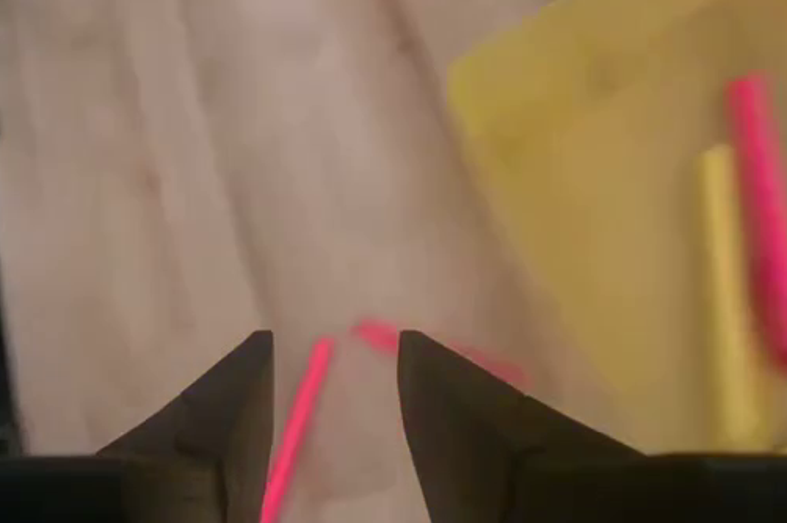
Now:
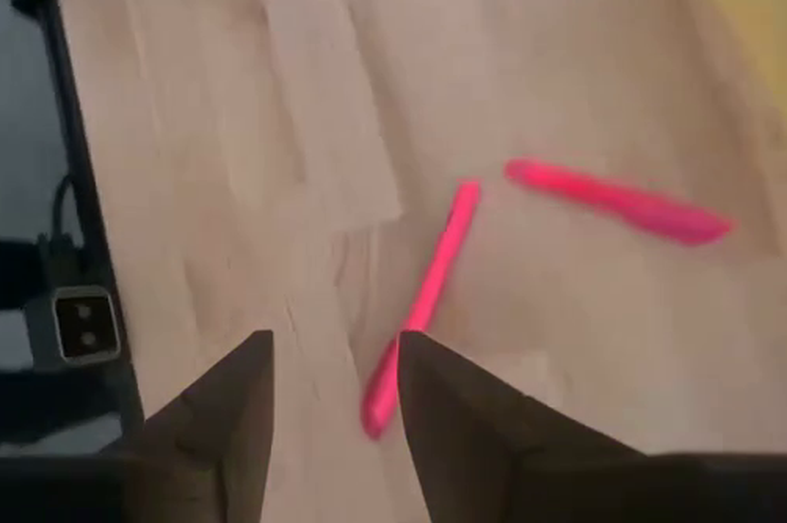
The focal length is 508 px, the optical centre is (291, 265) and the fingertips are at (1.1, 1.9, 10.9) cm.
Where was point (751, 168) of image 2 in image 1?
[539, 335]
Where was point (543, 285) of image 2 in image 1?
[385, 433]
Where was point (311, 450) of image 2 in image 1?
out of view
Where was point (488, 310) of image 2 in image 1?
[341, 457]
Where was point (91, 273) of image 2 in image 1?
out of view
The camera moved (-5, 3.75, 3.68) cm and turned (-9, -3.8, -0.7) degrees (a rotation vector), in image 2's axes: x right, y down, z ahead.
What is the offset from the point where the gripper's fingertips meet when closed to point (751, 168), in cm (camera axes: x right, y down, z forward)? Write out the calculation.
In image 1: (539, 335)
Lens distortion: small
With the camera's turn undone = (539, 335) rotated by (9, 3.8, 0.7) degrees = (579, 259)
Disparity in x = 579 - 751 = -172 px
Pixels from centre = 579 - 291 = 288 px
Depth = (focal length · move right - pixels from centre · move ahead) / disparity = (508 · (-5) - 288 · 3.68) / (-172) = (-2540 - 1059.84) / (-172) = -3599.84 / (-172) = 20.9 cm
Right of the camera ≈ 19.2 cm
Down from the camera ≈ -4.1 cm
Offset = (right, down, depth) - fingertips = (19.2, -4.1, 20.9) - (1.1, 1.9, 10.9) = (18.1, -6.0, 10.0) cm
Between the fingers? no
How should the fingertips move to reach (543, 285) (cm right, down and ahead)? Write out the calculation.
In image 1: (385, 433)
Lens distortion: small
With the camera's turn undone = (385, 433) rotated by (9, 3.8, 0.7) degrees = (415, 351)
Disparity in x = 415 - 543 = -128 px
Pixels from centre = 415 - 291 = 124 px
Depth = (focal length · move right - pixels from centre · move ahead) / disparity = (508 · (-5) - 124 · 3.68) / (-128) = (-2540 - 456.32) / (-128) = -2996.32 / (-128) = 23.4 cm
Right of the camera = (x - centre x) · depth / focal length = (543 - 291) · 23.4 / 508 = 11.6 cm
Down from the camera = (y - centre y) · depth / focal length = (285 - 265) · 23.4 / 508 = 0.9 cm
Offset = (right, down, depth) - fingertips = (11.6, 0.9, 23.4) - (1.1, 1.9, 10.9) = (10.5, -1.0, 12.5) cm
Between the fingers? no
